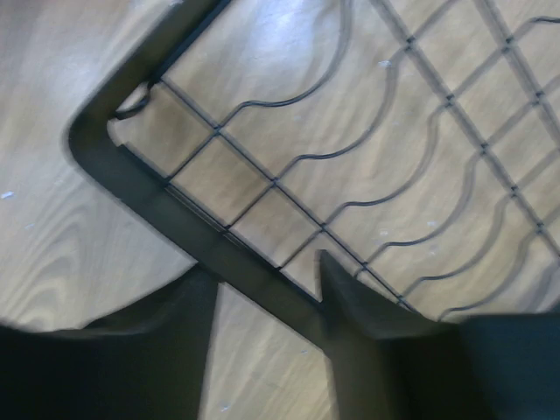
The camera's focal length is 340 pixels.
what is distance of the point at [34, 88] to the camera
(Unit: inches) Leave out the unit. 6
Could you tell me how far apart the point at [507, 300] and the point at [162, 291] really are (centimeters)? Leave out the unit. 26
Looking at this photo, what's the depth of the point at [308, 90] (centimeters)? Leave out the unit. 18
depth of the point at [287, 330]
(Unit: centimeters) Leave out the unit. 23
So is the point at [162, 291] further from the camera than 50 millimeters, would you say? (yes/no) Yes
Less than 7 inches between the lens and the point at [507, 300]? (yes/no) No
